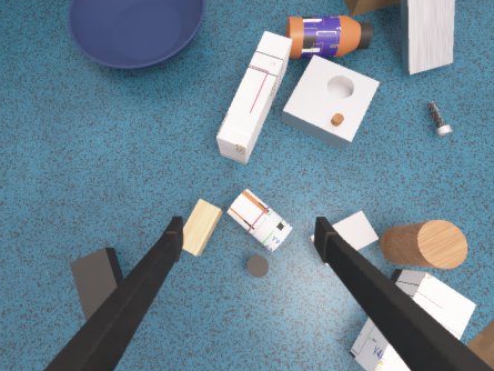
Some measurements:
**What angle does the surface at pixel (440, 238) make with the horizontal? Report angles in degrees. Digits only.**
0

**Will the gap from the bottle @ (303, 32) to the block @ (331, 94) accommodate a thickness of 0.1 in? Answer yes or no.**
yes

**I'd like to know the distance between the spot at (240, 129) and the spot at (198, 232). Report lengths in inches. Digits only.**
4.4

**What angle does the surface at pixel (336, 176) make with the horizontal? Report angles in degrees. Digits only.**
0

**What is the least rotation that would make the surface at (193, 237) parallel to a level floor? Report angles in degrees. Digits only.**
0

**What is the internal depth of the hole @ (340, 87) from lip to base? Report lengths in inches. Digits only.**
0.5

